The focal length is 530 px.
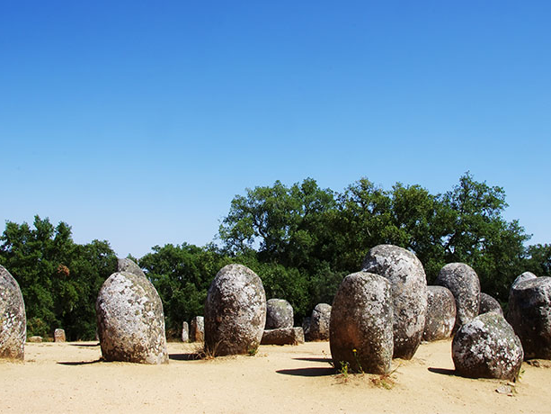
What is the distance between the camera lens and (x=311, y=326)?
21.3 metres

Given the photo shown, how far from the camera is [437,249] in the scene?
30744mm

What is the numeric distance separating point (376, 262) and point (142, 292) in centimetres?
558

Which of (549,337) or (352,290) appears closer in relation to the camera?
(352,290)

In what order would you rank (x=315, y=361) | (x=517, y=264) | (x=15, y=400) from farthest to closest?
1. (x=517, y=264)
2. (x=315, y=361)
3. (x=15, y=400)

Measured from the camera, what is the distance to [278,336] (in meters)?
18.4

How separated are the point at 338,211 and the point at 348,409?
25.6 meters

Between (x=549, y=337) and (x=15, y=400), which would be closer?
(x=15, y=400)

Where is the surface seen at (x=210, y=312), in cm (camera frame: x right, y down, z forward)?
(-159, 261, 1308)

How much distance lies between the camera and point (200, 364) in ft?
38.4

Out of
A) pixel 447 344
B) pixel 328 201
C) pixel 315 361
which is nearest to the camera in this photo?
pixel 315 361

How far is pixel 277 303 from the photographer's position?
20678 millimetres

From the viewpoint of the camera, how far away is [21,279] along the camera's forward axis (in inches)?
1287

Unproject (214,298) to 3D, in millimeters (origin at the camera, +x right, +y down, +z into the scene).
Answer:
(-1499, 2245, 13051)

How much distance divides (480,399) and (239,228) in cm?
3546

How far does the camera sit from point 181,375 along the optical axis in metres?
9.94

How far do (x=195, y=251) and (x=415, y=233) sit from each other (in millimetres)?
17024

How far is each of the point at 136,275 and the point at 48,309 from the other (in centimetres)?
2443

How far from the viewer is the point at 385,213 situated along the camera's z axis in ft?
101

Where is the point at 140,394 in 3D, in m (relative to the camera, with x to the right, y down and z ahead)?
(-2.11, 2.94, 8.36)

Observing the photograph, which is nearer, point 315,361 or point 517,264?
point 315,361

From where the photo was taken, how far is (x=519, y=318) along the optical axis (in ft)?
45.5

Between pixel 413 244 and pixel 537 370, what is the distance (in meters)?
19.0
